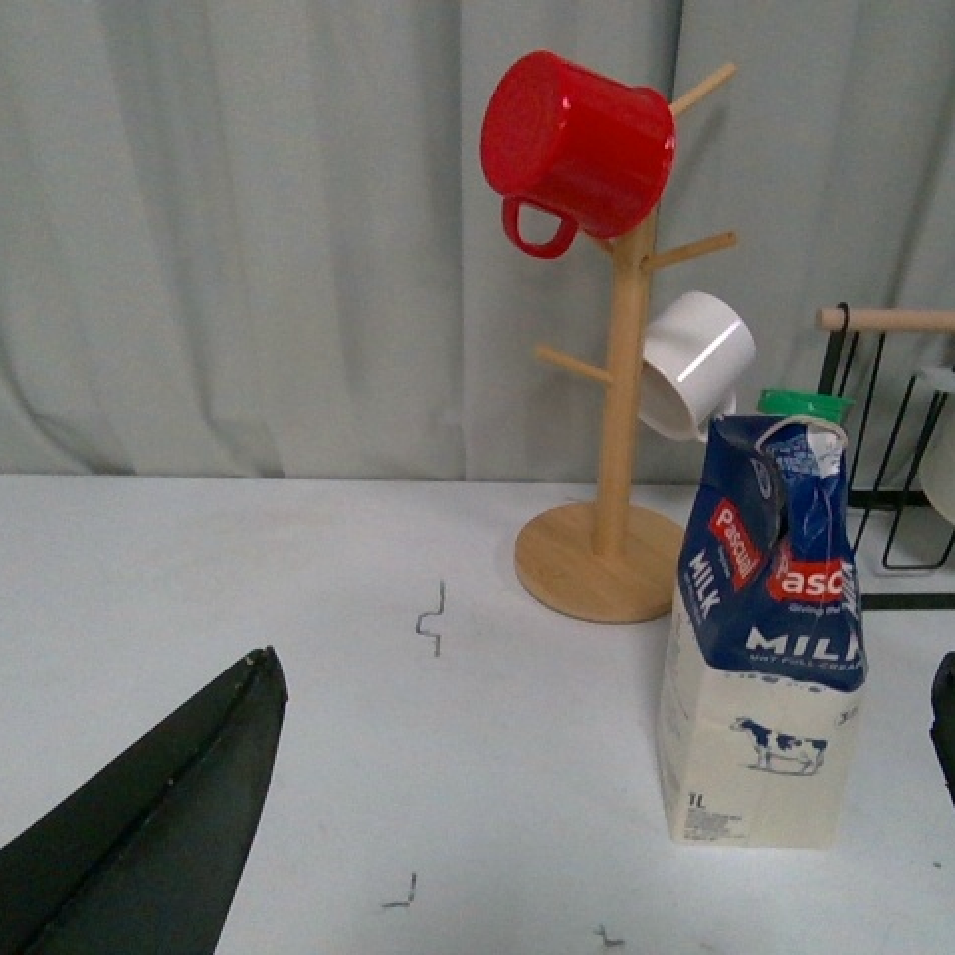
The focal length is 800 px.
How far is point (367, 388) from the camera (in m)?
0.57
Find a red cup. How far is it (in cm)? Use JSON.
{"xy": [575, 144], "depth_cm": 34.9}
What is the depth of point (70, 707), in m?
0.42
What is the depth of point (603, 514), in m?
0.51
